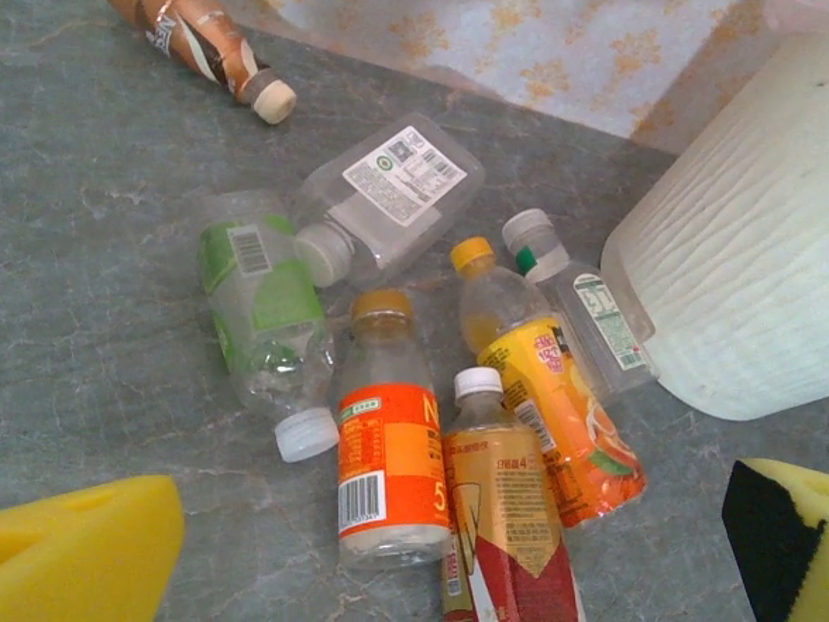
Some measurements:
Keeping the yellow juice bottle at (557,395) visible while masking the orange-labelled bottle at (388,439), from which side of the image should a card slide in: right or left?
Left.
Would rotating the camera to the left push the yellow juice bottle at (557,395) further from the centre of view?
Yes.
